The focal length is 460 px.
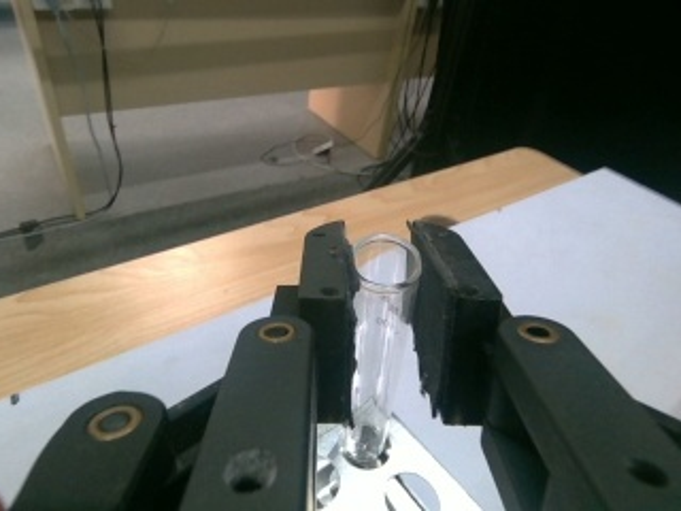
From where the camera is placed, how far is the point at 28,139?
1.804 meters

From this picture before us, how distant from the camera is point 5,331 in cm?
29.0

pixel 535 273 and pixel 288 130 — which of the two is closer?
pixel 535 273

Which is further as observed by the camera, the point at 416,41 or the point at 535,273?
the point at 416,41

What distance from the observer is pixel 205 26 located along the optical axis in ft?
4.264

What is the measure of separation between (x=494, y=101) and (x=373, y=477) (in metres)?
1.405

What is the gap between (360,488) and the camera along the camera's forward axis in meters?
0.150

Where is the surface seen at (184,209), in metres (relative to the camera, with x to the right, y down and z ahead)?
(-0.522, -0.153, 1.529)

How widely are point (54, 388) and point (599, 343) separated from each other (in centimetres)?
34.1

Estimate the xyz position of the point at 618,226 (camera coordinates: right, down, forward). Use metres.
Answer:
(0.265, -0.027, 0.443)

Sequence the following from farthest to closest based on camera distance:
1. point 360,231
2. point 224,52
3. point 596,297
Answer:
1. point 224,52
2. point 360,231
3. point 596,297

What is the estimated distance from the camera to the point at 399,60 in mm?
1694

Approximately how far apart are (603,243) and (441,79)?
43.05 inches

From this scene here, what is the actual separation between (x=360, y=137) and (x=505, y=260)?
1.691m

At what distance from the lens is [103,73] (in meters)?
1.213

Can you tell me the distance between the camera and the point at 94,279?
334 mm

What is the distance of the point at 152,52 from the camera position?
1.261 metres

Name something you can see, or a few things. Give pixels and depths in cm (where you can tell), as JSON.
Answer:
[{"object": "clear glass tube", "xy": [381, 328]}, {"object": "metal rack", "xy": [413, 490], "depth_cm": 15.2}]
